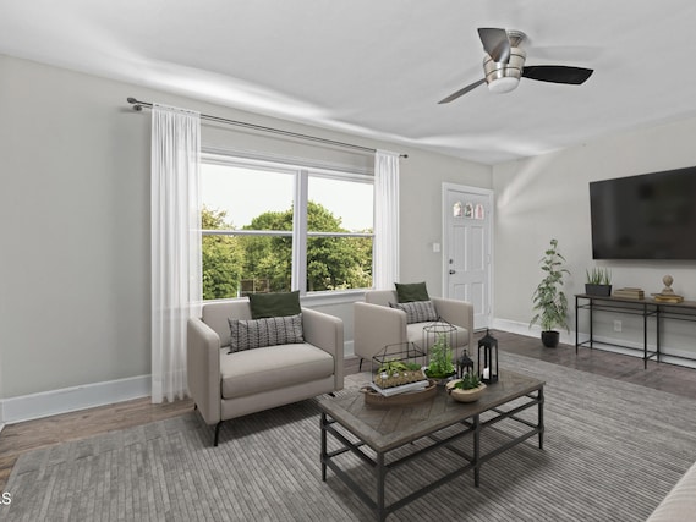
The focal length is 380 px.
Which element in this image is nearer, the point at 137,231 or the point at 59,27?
the point at 59,27

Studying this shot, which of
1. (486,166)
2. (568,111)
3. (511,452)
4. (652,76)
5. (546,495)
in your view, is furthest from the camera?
(486,166)

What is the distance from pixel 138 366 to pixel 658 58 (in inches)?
181

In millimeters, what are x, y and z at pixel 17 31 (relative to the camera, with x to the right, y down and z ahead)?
(-2078, -1451, 2482)

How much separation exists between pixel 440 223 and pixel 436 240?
0.84 feet

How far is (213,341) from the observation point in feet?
7.80

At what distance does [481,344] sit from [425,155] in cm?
342

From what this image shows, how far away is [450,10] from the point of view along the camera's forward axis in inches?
83.8

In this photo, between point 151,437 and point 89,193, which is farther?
point 89,193

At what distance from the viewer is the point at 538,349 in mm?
4570

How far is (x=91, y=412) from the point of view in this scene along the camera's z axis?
295cm

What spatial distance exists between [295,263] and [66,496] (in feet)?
8.44

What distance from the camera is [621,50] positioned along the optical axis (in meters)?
2.50

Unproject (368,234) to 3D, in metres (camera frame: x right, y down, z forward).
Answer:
(0.26, -0.33, 4.62)

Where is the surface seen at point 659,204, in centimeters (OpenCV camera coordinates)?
(331, -60, 391)

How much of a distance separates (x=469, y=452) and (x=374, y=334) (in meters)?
1.60

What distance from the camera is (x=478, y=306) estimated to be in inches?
223

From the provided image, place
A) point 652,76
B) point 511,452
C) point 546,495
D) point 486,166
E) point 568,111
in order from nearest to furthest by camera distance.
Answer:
1. point 546,495
2. point 511,452
3. point 652,76
4. point 568,111
5. point 486,166

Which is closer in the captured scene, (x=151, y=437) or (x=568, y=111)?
(x=151, y=437)

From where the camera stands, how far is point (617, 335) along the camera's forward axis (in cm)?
443

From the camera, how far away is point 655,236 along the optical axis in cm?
397

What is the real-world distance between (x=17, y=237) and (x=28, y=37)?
1345 millimetres

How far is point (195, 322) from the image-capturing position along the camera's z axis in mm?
2820
